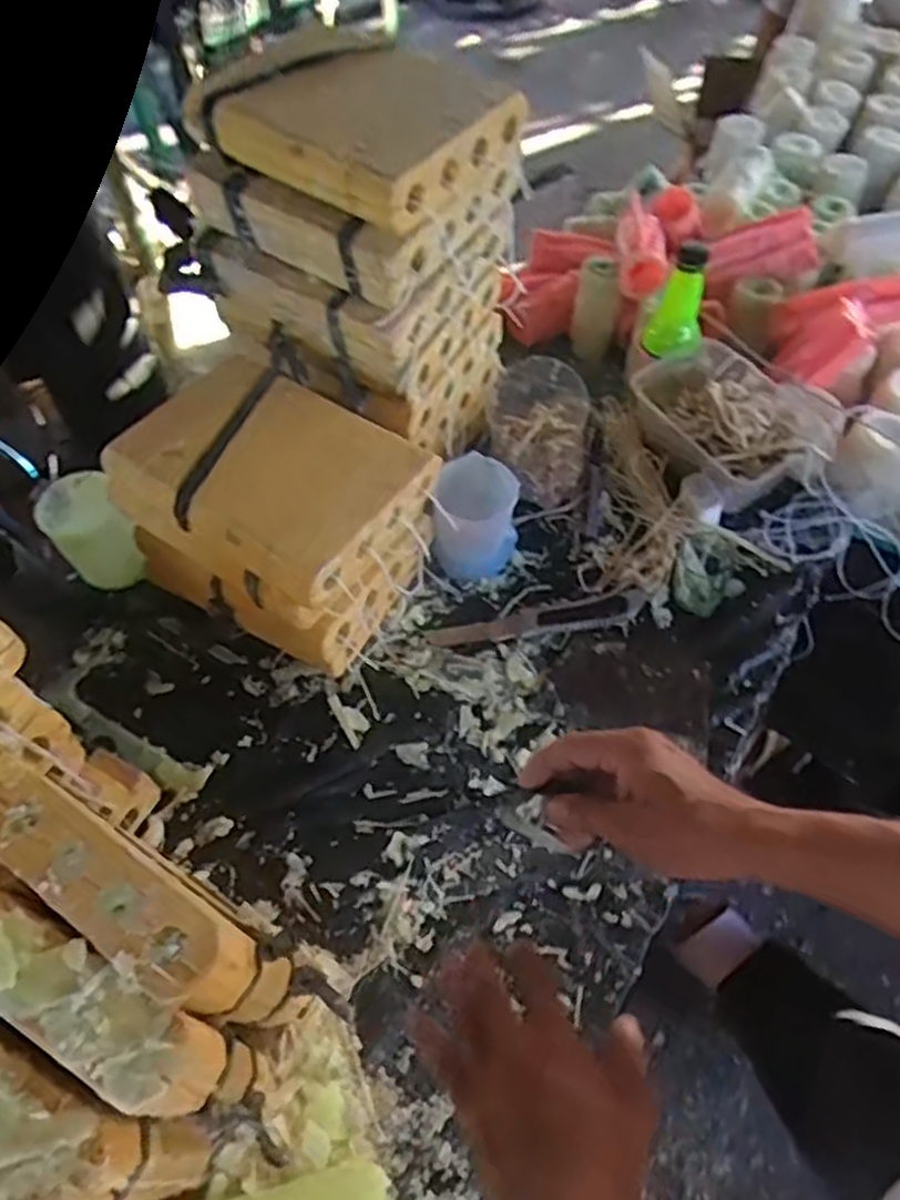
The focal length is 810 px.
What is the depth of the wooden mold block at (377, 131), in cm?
63.5
